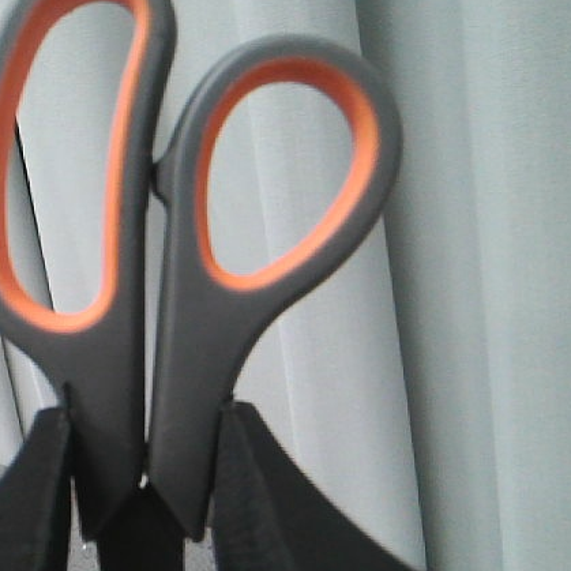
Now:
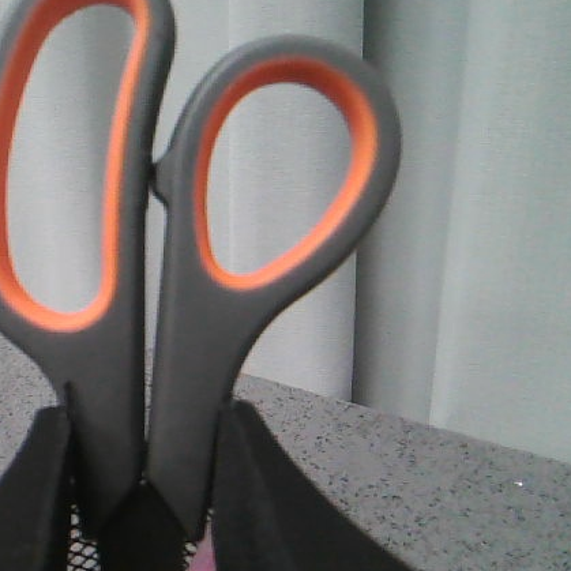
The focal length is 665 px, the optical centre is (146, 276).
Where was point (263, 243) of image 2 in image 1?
[326, 439]
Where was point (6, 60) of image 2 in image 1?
moved
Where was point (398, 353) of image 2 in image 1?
[469, 536]
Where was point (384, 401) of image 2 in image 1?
out of view
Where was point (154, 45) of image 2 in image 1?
moved
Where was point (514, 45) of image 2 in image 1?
[526, 282]
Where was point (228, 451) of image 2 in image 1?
on the gripper
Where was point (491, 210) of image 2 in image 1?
[532, 417]
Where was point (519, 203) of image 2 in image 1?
[557, 411]
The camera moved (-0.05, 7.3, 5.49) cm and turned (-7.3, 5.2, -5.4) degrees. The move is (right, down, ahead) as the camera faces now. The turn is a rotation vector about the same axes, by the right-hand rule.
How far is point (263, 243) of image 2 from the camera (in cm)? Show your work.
In image 1: (326, 439)
Lens distortion: small
Without the rotation = (326, 439) rotated by (7.3, -5.2, 5.4) degrees = (248, 362)
Disparity in y = 362 - 243 = 119 px
Pixels from centre = 362 - 276 = 86 px
Depth = (focal length * move down - pixels from centre * move ahead) / disparity = (665 * 7.3 - 86 * 5.49) / 119 = (4854.5 - 472.14) / 119 = 4382.36 / 119 = 36.8 cm
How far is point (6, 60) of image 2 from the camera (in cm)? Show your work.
In image 1: it moved, so can't triangulate
Depth by eye ≈ 10.4 cm
